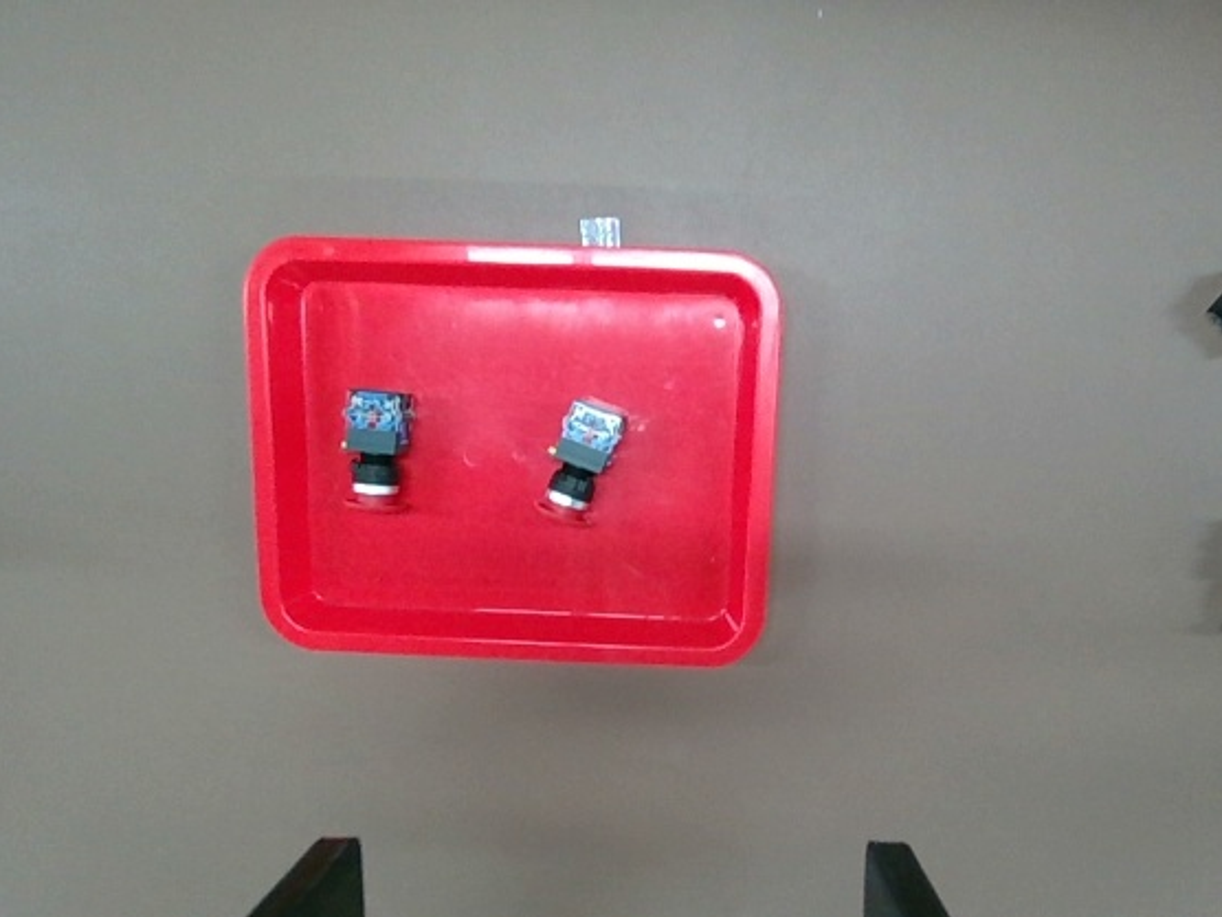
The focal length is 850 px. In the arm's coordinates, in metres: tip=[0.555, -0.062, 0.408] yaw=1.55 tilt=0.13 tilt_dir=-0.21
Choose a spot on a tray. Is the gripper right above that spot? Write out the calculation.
Tray: pixel (508, 625)
Where the gripper would land: (670, 495)
Offset right in the picture ≈ -0.111 m
Offset up in the picture ≈ -0.085 m
Picture right, in the arm's axes = (cos(yaw), sin(yaw)) = (cos(1.55), sin(1.55)) = (0.021, 1.000)
Picture up, in the arm's axes = (-sin(yaw), cos(yaw)) = (-1.000, 0.021)
Move = offset right × picture right + offset up × picture up = -0.111 × (0.021, 1.000) + (-0.085) × (-1.000, 0.021) = (0.083, -0.113) m
New position = tip + move = (0.555, -0.062) + (0.083, -0.113) = (0.638, -0.175) m
Length of the move = √(0.083² + (-0.113)²) = 0.140 m
Lined up (within 0.02 m)? 0.140 ≥ 0.02, so no
